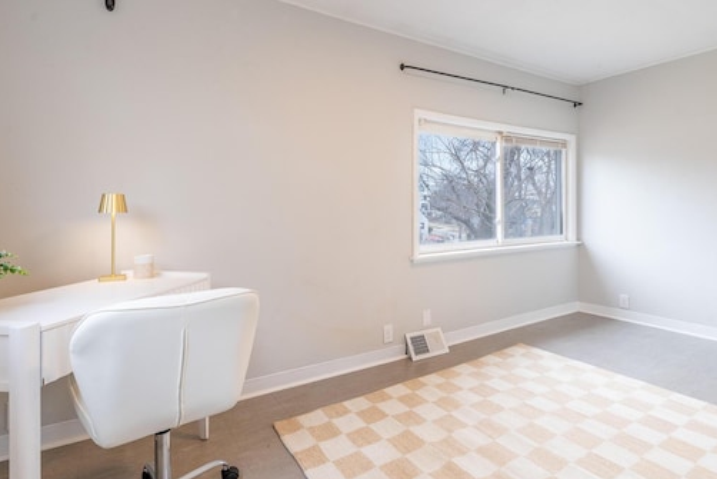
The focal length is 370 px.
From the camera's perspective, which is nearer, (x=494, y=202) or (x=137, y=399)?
(x=137, y=399)

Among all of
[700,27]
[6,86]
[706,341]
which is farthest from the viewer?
[706,341]

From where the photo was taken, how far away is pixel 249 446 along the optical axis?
194cm

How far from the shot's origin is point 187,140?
7.04 ft

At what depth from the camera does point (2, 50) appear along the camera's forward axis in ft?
5.67

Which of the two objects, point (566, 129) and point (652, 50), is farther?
point (566, 129)

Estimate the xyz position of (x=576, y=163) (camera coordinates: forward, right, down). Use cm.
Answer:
(420, 250, -88)

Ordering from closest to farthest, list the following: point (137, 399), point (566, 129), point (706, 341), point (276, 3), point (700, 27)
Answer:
point (137, 399) < point (276, 3) < point (700, 27) < point (706, 341) < point (566, 129)

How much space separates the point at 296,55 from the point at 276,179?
0.85 meters

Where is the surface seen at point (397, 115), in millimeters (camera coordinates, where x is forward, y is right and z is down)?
(2868, 310, -987)

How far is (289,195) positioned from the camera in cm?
248

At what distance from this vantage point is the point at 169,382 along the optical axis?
4.08 feet

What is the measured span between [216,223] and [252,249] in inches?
10.7

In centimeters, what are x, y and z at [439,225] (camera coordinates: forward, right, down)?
(334, 73, -14)

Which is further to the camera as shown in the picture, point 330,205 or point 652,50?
point 652,50

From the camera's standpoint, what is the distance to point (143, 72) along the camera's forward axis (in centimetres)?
202

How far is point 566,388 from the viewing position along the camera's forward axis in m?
2.49

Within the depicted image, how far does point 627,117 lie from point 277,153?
3.67 meters

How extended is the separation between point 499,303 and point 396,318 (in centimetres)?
122

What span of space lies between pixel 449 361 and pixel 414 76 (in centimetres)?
227

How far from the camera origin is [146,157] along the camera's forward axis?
2054 mm

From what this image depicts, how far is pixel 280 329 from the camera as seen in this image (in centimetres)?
252

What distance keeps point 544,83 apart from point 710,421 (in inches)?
125
